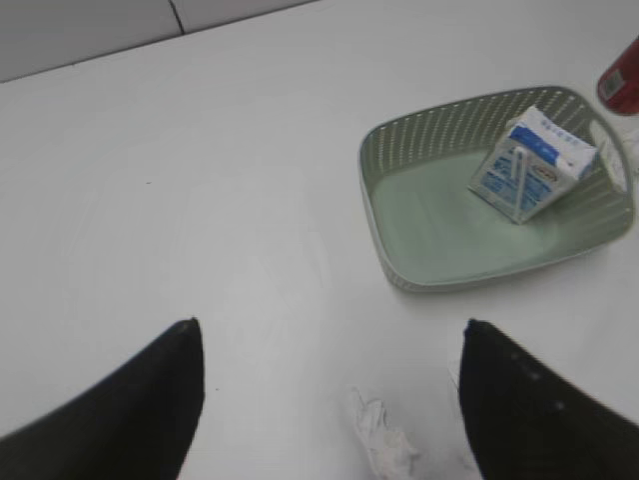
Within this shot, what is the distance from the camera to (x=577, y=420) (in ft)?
0.25

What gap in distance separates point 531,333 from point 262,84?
0.37m

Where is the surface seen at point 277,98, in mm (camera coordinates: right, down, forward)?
(-49, -138, 533)

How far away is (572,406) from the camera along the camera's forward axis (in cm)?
8.0

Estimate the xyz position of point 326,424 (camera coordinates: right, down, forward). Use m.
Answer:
(0.004, 0.172, 0.427)

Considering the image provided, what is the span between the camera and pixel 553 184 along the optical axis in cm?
40.8

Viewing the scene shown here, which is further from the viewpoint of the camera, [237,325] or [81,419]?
[237,325]

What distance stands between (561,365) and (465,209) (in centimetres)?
17.0

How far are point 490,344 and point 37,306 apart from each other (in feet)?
1.50

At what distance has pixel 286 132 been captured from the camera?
0.52m

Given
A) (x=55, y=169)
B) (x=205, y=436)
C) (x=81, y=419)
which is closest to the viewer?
(x=81, y=419)

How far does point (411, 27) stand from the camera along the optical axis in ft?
1.88

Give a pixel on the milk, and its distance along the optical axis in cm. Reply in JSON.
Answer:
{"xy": [529, 165], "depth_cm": 41.2}

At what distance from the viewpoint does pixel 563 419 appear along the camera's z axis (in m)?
0.08

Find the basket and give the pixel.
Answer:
[429, 281]

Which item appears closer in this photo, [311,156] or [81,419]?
[81,419]

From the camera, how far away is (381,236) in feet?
1.61

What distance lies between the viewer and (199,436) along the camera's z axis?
16.44 inches

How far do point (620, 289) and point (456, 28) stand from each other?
33.4 cm
